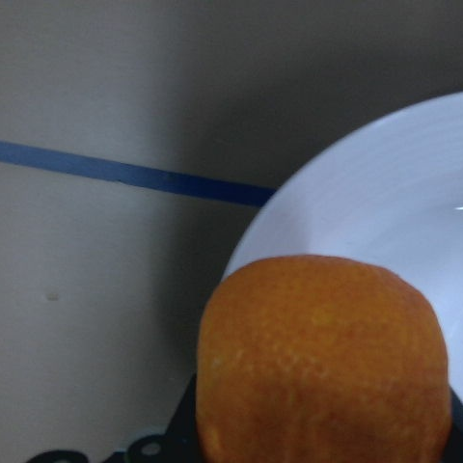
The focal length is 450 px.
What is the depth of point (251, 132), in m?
0.205
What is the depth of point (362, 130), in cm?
17.0
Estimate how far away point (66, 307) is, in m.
0.240
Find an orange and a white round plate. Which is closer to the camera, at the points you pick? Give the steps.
Orange: pixel (323, 366), depth ≈ 11.8 cm
White round plate: pixel (455, 192), depth ≈ 19.8 cm
Compare the depths: 11.8 < 19.8
Closer: orange
